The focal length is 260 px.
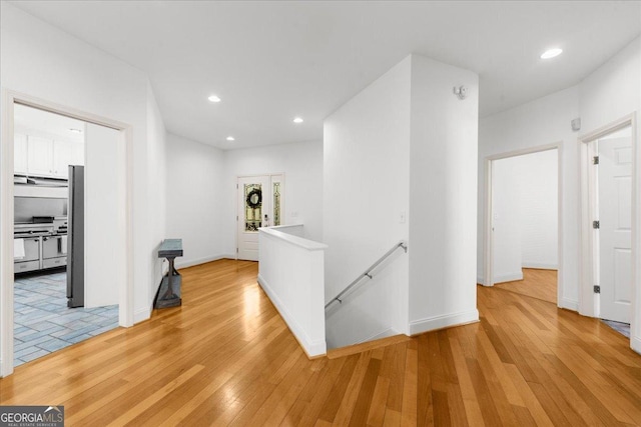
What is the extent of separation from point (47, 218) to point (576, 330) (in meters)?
8.80

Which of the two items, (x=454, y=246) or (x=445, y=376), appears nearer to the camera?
(x=445, y=376)

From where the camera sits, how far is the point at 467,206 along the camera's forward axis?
117 inches

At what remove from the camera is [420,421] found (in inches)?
62.4

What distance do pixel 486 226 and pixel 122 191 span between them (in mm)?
5170

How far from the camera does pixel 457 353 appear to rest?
2355 millimetres

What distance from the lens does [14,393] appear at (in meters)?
1.81

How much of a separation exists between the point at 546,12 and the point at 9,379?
5.07 metres

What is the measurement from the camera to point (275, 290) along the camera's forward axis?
3.58 m

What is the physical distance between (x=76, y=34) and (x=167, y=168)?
339 centimetres

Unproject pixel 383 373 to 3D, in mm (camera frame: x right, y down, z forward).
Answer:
(497, 1274, 2059)

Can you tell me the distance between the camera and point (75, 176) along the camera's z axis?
348 centimetres

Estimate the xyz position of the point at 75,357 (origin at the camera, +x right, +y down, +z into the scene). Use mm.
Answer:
(-2151, 1267, 2275)

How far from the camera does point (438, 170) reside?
110 inches

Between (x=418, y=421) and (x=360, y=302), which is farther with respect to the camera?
(x=360, y=302)

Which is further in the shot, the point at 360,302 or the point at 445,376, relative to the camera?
the point at 360,302

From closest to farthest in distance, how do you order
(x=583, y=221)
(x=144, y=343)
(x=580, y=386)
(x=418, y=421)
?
(x=418, y=421) < (x=580, y=386) < (x=144, y=343) < (x=583, y=221)

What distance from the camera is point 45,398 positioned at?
1766 mm

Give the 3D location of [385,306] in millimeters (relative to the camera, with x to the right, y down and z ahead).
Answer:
(756, 1091, 3033)

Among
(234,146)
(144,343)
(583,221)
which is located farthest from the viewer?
(234,146)

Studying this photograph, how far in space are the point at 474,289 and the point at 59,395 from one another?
12.6ft

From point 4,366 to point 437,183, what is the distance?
4057mm

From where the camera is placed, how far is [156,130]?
12.7 ft
